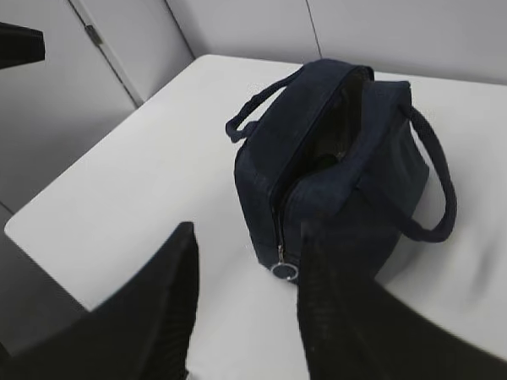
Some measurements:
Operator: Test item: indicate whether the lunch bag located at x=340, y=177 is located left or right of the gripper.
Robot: right
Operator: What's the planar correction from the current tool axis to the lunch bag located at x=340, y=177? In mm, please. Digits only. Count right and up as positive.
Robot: [86, -86]
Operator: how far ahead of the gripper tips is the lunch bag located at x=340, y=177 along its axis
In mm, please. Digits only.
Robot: 215
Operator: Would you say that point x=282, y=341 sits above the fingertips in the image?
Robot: no
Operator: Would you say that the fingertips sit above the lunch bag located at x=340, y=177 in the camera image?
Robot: no
